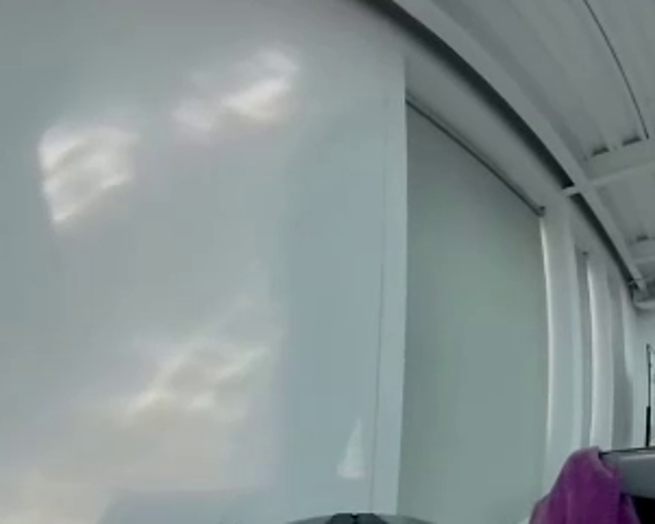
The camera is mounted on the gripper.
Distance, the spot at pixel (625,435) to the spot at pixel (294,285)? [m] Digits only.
4.501
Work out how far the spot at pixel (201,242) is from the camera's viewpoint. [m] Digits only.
0.696
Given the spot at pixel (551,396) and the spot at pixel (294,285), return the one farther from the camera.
spot at pixel (551,396)
